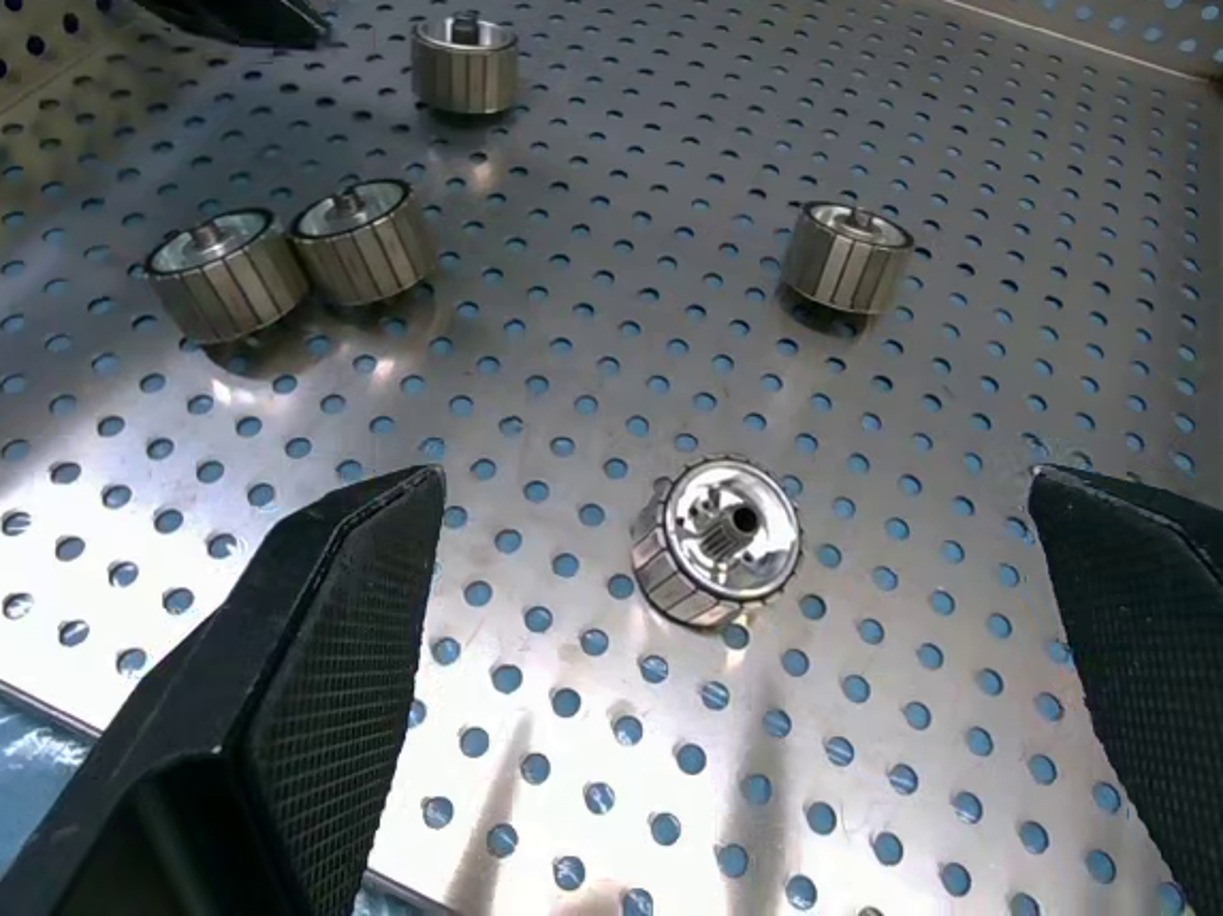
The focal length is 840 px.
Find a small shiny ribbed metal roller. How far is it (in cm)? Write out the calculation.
Location: (846, 263)
Opposite edges: (793, 237), (900, 279)
Size in pixels = √((900 - 793)² + (279 - 237)²) = 115 px
Actual size ≈ 3.3 cm
Depth = focal length × actual size / size in pixels = 840 × 3.3 / 115 = 24.1 cm
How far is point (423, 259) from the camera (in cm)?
22.9
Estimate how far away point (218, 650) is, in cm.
6.2
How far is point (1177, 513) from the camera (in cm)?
7.9
